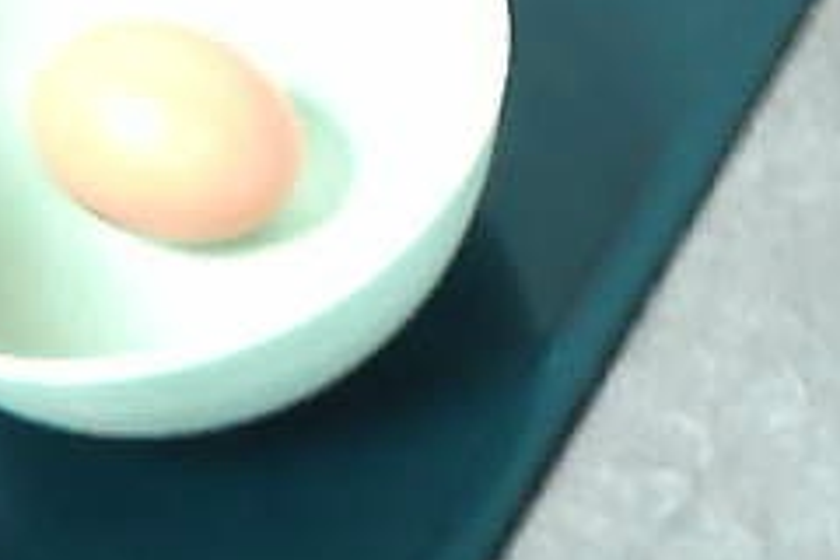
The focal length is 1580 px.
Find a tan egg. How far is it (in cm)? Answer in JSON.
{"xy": [173, 131], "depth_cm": 30.4}
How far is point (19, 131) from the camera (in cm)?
32.4
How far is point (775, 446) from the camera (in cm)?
29.7
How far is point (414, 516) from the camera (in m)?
0.30
